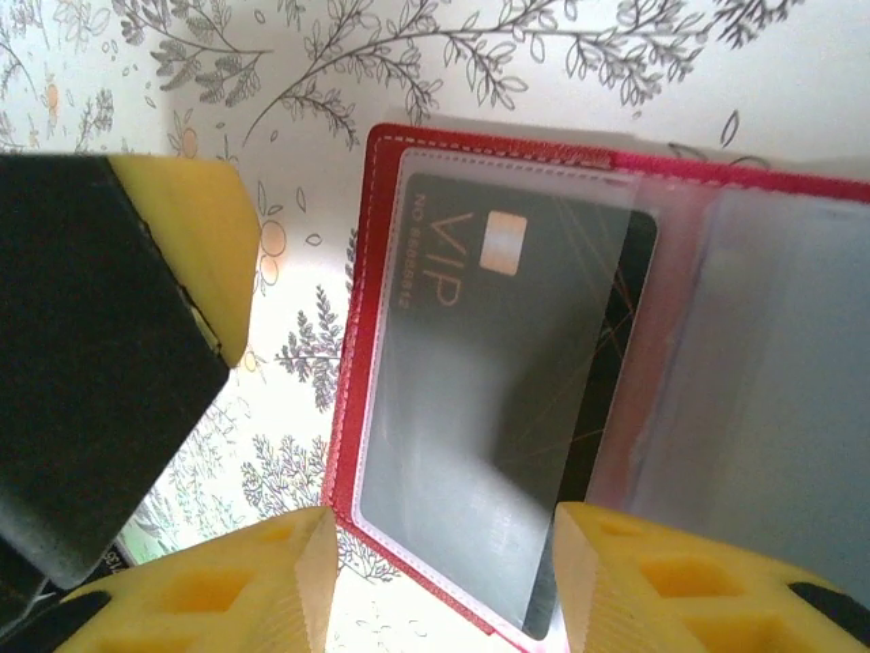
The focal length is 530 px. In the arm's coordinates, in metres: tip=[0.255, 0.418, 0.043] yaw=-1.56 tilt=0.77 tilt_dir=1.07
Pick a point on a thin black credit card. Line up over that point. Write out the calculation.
Thin black credit card: at (503, 395)
Spot straight below the gripper: (521, 484)
Error right in the picture ≈ -0.004 m
Error up in the picture ≈ 0.018 m
Picture right, in the arm's axes = (cos(yaw), sin(yaw)) = (cos(-1.56), sin(-1.56)) = (0.011, -1.000)
Picture up, in the arm's axes = (-sin(yaw), cos(yaw)) = (1.000, 0.011)
Move = error right × picture right + error up × picture up = -0.004 × (0.011, -1.000) + 0.018 × (1.000, 0.011) = (0.018, 0.004) m
New position = tip + move = (0.255, 0.418) + (0.018, 0.004) = (0.273, 0.422) m
Length of the move = √(0.018² + 0.004²) = 0.018 m
Lined up already (within 0.02 m)? 0.018 < 0.02, so yes
